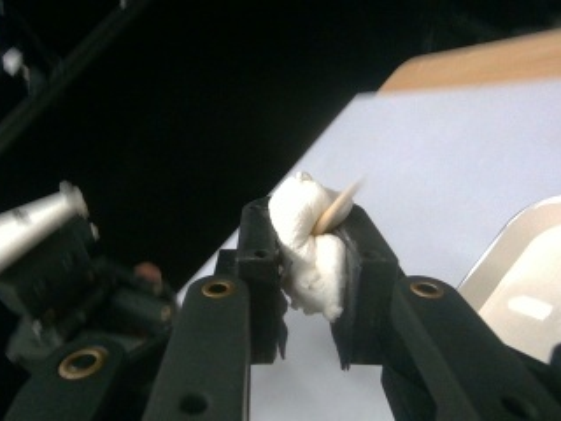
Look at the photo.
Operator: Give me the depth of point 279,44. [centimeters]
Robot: 110.4 centimeters
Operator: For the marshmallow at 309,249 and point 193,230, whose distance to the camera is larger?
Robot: point 193,230
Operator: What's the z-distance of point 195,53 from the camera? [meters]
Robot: 1.012 meters
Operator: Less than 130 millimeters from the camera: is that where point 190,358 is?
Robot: yes
